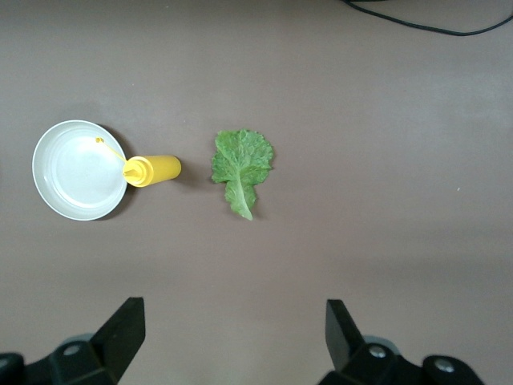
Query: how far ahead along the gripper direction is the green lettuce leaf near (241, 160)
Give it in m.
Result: About 0.429 meters, forward only.
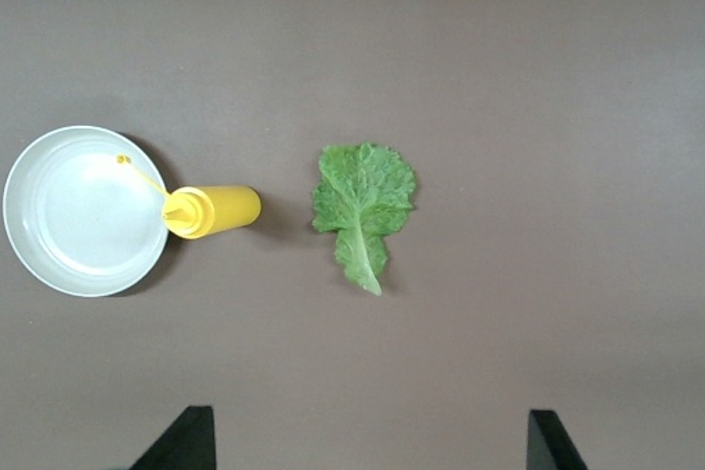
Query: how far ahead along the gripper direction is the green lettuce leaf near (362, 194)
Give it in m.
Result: About 0.444 meters, forward only.
